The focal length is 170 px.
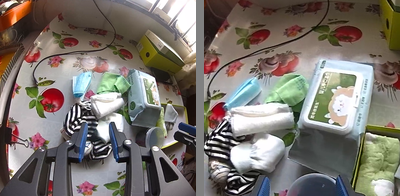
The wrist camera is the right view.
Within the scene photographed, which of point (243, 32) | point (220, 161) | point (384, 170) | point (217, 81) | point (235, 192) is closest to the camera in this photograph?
point (384, 170)

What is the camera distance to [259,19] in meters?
0.507

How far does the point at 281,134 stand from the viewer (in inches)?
11.05

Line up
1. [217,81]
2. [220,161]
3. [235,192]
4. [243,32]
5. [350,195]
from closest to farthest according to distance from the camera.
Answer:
[350,195] < [235,192] < [220,161] < [217,81] < [243,32]

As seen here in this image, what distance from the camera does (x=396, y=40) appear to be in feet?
0.968

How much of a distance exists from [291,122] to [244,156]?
0.092 metres

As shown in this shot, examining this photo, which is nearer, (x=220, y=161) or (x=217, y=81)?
(x=220, y=161)

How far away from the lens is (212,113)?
1.199 feet

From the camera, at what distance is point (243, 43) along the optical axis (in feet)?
1.541

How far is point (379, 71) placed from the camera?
29.7cm

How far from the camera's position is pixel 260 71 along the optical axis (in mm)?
382

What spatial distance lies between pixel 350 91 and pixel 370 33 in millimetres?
228

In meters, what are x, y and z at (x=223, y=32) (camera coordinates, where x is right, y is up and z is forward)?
(-0.235, 0.213, 0.457)

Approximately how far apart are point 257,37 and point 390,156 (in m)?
0.448

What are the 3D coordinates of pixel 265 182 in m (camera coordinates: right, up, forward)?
(-0.024, -0.055, 0.099)

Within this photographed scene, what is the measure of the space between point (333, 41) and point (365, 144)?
0.254 m

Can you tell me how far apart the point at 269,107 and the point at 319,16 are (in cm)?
31.9

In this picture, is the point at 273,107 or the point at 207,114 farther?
the point at 207,114

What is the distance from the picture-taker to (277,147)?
0.820 feet

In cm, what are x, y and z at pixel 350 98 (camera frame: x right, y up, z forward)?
(6.1, 0.1, 20.9)

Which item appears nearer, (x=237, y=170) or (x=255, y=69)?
(x=237, y=170)

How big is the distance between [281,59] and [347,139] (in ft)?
0.843

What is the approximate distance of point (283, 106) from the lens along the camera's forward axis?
0.278m
